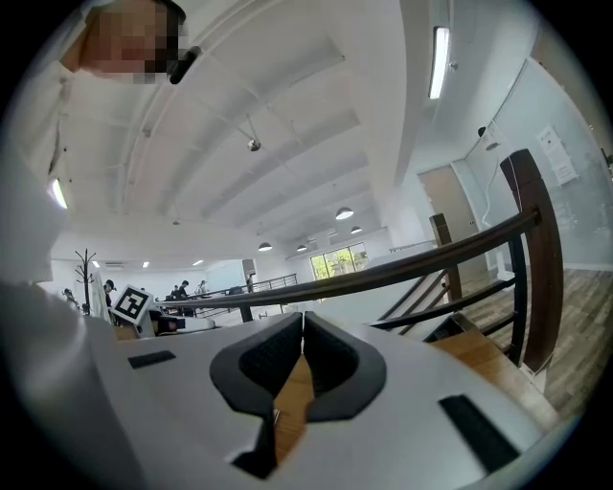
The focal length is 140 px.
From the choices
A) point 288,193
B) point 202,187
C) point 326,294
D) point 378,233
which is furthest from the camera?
point 378,233

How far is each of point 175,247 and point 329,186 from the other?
559.0cm

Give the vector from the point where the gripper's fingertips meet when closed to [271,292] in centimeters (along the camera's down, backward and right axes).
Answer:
(19.7, -60.2, -16.8)

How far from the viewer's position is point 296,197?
16.248 ft

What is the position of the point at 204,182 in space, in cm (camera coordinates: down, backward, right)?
(-161.1, -316.9, -265.0)

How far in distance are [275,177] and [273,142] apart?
1.198 metres

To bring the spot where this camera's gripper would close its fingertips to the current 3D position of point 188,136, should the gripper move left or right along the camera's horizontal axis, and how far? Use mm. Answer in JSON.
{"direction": "left", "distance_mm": 2147}

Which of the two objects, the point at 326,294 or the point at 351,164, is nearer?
the point at 326,294

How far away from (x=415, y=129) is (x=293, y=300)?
6.763 ft

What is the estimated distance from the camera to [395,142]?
1.486 m

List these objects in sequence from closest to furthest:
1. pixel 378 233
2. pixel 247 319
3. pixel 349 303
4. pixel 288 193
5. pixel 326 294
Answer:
1. pixel 326 294
2. pixel 247 319
3. pixel 349 303
4. pixel 288 193
5. pixel 378 233

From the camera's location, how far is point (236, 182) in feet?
11.856

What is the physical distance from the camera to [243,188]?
3800mm

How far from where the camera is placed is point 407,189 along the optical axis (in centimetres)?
257.5

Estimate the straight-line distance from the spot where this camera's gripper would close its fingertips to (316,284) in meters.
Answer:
0.512

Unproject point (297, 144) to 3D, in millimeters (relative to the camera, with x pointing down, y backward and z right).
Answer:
(-2296, -2936, -190)

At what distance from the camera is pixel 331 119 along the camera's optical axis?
7.945 feet

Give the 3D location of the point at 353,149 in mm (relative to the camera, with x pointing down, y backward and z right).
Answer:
(-2488, -3325, 1275)

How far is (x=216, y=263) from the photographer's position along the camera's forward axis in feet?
16.777

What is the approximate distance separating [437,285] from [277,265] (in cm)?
561.2

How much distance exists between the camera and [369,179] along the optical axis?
15.265 ft

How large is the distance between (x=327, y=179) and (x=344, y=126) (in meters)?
1.829

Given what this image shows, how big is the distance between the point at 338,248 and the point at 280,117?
500.6cm

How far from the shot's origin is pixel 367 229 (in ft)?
18.987

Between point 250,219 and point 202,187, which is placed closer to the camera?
point 202,187

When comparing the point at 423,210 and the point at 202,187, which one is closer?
the point at 423,210

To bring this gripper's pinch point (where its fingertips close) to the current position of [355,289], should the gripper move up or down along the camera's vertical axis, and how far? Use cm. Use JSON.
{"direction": "down", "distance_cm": 12.7}
